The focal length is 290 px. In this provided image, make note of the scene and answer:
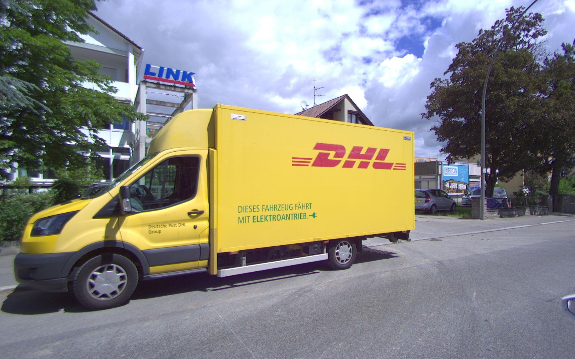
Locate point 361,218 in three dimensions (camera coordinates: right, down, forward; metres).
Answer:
(1.43, 0.71, 5.91)

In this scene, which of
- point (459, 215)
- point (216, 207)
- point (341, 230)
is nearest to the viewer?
point (216, 207)

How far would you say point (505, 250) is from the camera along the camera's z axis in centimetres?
713

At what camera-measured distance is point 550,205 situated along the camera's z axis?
66.2 feet

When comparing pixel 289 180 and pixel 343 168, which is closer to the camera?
pixel 289 180

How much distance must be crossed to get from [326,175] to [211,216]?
2229 millimetres

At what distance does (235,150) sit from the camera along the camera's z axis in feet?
15.0

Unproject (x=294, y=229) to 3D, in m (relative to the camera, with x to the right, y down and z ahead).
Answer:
(0.08, 0.80, 5.09)

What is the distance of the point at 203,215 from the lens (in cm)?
436

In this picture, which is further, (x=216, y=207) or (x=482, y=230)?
(x=482, y=230)

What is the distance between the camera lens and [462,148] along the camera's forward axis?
22847mm

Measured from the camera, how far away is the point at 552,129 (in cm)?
1785

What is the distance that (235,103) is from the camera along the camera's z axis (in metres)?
4.56

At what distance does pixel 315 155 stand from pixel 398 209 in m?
2.49

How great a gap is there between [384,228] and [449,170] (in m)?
30.2

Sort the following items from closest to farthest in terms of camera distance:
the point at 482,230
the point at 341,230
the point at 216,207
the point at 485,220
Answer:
the point at 216,207
the point at 341,230
the point at 482,230
the point at 485,220

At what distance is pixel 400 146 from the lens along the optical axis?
6538 mm

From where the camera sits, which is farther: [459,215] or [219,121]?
[459,215]

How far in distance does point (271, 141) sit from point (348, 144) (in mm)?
1668

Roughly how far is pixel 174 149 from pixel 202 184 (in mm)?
621

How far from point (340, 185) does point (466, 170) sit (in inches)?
1352

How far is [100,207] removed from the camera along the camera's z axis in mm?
3722

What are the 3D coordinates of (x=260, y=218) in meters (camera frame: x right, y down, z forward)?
(-0.46, 0.56, 4.75)
